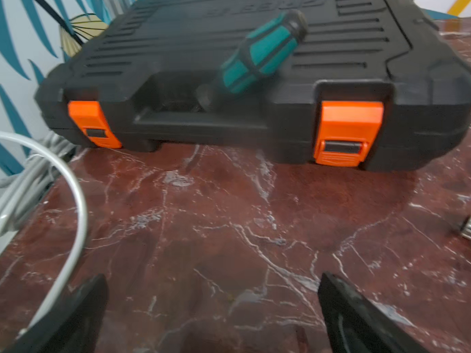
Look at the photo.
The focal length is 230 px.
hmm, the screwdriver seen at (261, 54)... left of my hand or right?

Relative to my fingers, the screwdriver seen at (261, 54) is on my right.

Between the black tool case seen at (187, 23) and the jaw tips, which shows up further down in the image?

The jaw tips are further down in the image.

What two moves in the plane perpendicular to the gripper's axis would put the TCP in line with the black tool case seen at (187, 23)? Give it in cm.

The in-plane displacement from the gripper axis to the black tool case seen at (187, 23) amounts to 2.9 centimeters left and 9.7 centimeters up.

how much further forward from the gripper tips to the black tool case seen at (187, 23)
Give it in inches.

Along where the gripper points, the separation between its tips and the black tool case seen at (187, 23) is 9.5 inches.

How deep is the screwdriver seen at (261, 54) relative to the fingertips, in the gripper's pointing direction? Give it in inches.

The axial distance from the jaws to the screwdriver seen at (261, 54) is 3.9 inches.

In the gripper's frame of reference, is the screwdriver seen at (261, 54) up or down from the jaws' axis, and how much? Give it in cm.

The TCP, moving up or down in the end effector's frame to center on the screwdriver seen at (261, 54), needs to go 7.6 centimeters up.

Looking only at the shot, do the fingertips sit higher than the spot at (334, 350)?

Yes.

